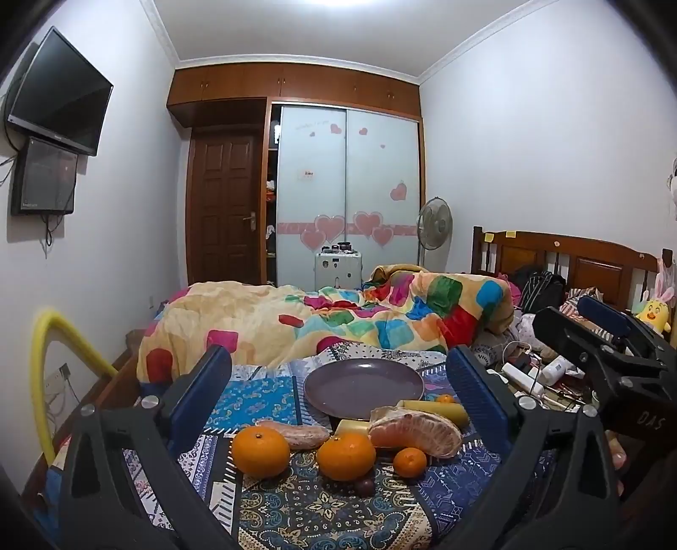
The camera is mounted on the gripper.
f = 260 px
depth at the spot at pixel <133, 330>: 1.4 m
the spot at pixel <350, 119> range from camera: 2.2 m
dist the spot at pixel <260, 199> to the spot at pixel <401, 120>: 1.6 m
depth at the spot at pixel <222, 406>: 0.3 m
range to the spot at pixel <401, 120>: 2.3 m
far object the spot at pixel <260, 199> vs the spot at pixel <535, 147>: The spot at pixel <260, 199>
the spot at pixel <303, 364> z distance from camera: 0.6 m
